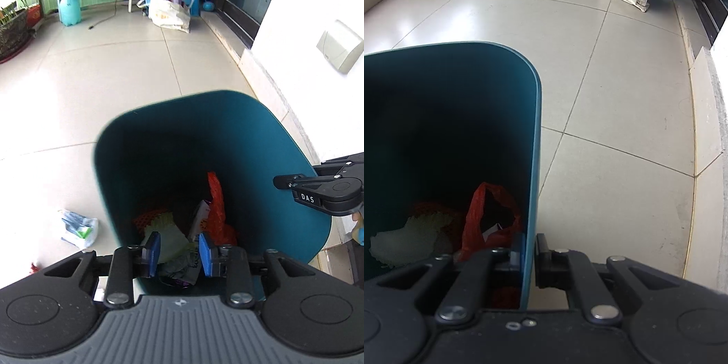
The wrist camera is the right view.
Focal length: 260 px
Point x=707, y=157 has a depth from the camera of 0.404 m.
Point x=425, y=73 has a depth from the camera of 0.163 m.
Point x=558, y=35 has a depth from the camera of 0.617 m.
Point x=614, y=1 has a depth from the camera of 0.750 m.
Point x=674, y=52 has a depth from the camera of 0.623 m.
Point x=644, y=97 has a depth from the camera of 0.527 m.
